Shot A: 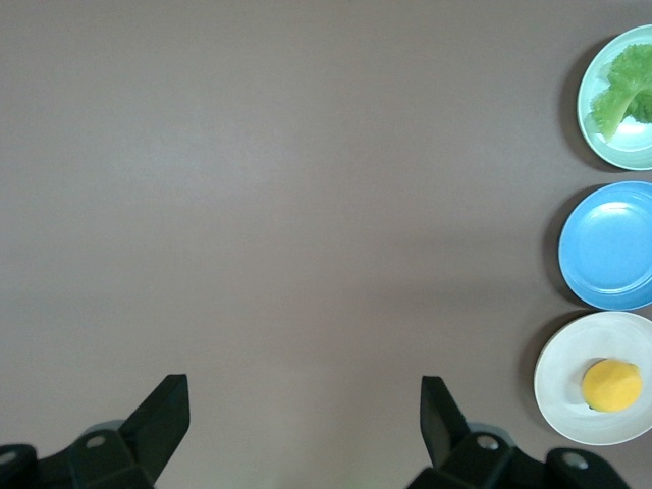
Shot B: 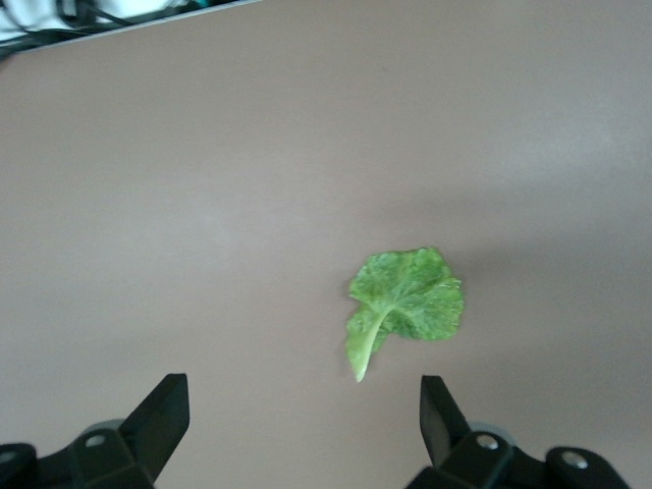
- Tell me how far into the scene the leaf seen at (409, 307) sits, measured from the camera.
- 45.5 cm.
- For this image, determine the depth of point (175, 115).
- 46.9 cm.
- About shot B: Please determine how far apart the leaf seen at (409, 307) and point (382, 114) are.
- 22.5 cm.
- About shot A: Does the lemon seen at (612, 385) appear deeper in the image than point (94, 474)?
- Yes.
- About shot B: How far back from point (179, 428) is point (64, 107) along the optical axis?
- 33.3 cm.
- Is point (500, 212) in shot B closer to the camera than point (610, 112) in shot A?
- Yes.
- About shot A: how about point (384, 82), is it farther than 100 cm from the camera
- No.
